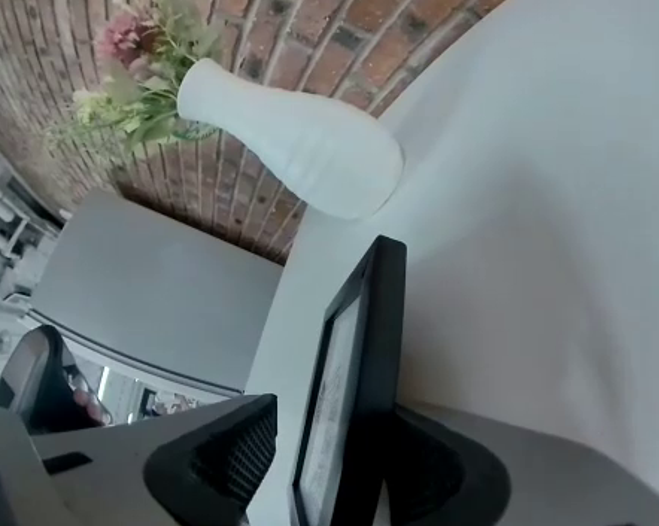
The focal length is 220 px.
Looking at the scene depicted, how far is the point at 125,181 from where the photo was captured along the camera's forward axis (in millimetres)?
685

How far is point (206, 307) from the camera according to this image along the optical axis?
716 millimetres

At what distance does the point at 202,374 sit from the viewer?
25.18 inches

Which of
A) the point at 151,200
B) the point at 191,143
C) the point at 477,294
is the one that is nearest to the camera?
the point at 477,294

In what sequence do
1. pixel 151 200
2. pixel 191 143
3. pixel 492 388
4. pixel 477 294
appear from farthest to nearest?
1. pixel 151 200
2. pixel 191 143
3. pixel 477 294
4. pixel 492 388

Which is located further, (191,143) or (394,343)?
(191,143)

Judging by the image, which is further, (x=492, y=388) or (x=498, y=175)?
(x=498, y=175)

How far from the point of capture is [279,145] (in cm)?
18.0

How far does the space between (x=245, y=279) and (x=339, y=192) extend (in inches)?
27.72

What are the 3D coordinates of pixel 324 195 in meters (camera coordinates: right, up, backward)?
(-0.005, 0.063, -0.210)

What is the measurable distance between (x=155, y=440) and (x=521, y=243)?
154 millimetres

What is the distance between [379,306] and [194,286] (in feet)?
2.619

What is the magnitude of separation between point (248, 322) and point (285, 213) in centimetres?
40.8

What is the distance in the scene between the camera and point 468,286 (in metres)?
0.105

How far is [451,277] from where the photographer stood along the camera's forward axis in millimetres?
117

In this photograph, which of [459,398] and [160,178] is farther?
[160,178]

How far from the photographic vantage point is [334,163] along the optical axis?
18.7 cm

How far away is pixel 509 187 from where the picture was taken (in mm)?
105

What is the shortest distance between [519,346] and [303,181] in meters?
0.194

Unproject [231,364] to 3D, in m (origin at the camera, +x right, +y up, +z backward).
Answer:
(-0.340, -0.348, -0.698)

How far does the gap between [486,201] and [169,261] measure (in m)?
0.876

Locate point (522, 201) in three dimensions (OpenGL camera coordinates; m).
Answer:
(0.097, 0.033, -0.095)

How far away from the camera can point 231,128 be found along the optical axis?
17.8cm
